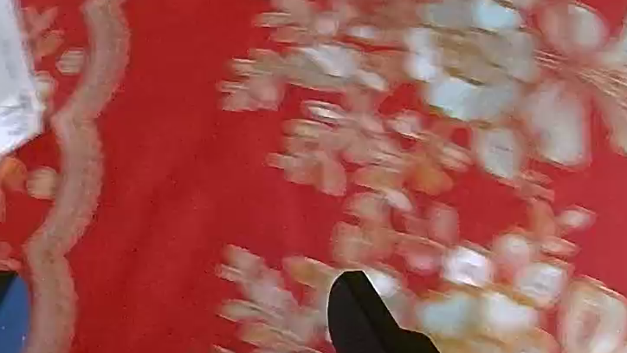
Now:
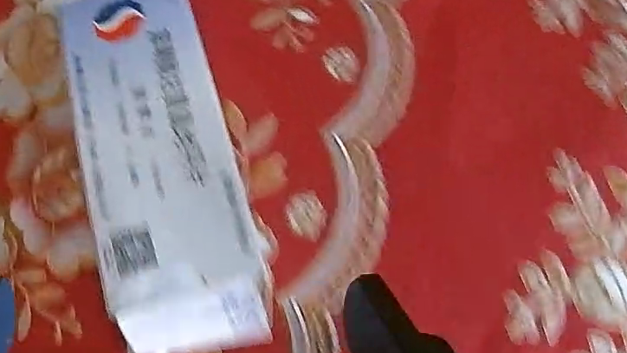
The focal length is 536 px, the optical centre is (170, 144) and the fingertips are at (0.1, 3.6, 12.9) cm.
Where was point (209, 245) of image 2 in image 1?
out of view
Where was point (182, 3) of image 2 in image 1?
out of view
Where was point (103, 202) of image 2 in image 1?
out of view
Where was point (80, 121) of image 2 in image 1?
out of view
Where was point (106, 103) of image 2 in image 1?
out of view
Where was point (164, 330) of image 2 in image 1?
out of view
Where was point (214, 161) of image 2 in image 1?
[0, 34]
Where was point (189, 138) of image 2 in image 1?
out of view
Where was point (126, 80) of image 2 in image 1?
out of view
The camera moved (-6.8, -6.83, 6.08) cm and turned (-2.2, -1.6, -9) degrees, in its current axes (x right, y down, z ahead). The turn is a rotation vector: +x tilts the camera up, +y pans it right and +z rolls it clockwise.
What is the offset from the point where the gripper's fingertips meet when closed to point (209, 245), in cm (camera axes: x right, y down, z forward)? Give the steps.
Match in image 1: out of view, so can't triangulate
Estimated depth ≈ 14.0 cm
Right of the camera = (x - centre x) · depth / focal length = (209 - 170) · 14.0 / 536 = 1.0 cm
Down from the camera = (y - centre y) · depth / focal length = (245 - 144) · 14.0 / 536 = 2.6 cm
From the fingertips = (right, down, depth) - fingertips = (1.0, 2.6, 14.0) - (0.1, 3.6, 12.9) = (0.9, -1.0, 1.1) cm
Between the fingers? maybe
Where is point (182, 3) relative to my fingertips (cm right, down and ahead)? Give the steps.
Match in image 1: out of view, so can't triangulate
Estimated depth ≈ 17.4 cm
Right of the camera = (x - centre x) · depth / focal length = (182 - 170) · 17.4 / 536 = 0.4 cm
Down from the camera = (y - centre y) · depth / focal length = (3 - 144) · 17.4 / 536 = -4.6 cm
From the fingertips = (right, down, depth) - fingertips = (0.4, -4.6, 17.4) - (0.1, 3.6, 12.9) = (0.3, -8.2, 4.5) cm
Between the fingers? no
